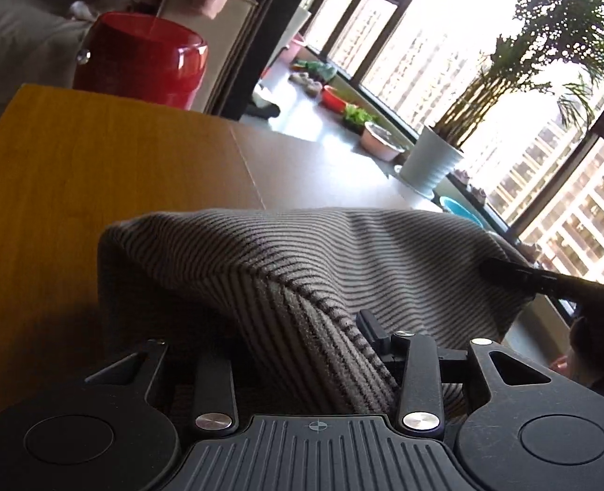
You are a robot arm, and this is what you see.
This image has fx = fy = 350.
**Question:** Give me the difference in range between pixel x=563, y=62 and pixel x=139, y=179, the first being farther. Report lengths in m. A rough figure will do. Tell me briefly.
**Answer:** About 1.10 m.

**Question:** Give me the difference in range between pixel x=351, y=141 and pixel x=249, y=348, the first being farther. Report lengths in m. A rough figure will do. Tell me briefly.
**Answer:** About 2.22 m.

**Question:** Give me the difference in range between pixel x=50, y=36 and pixel x=318, y=161, the first being farther. Report lengths in m. A rough figure will do. Tell me briefly.
**Answer:** About 0.09 m.

**Question:** Where along the depth axis is pixel x=334, y=74, counting from the camera in m? A rough figure will do. Answer in a sentence.
**Answer:** I'd say 3.02 m.

**Question:** Tell me the distance between pixel x=334, y=74 and pixel x=318, y=161. Report lengths in m. A rough figure will do. Answer in a sentence.
**Answer:** It's about 2.97 m.

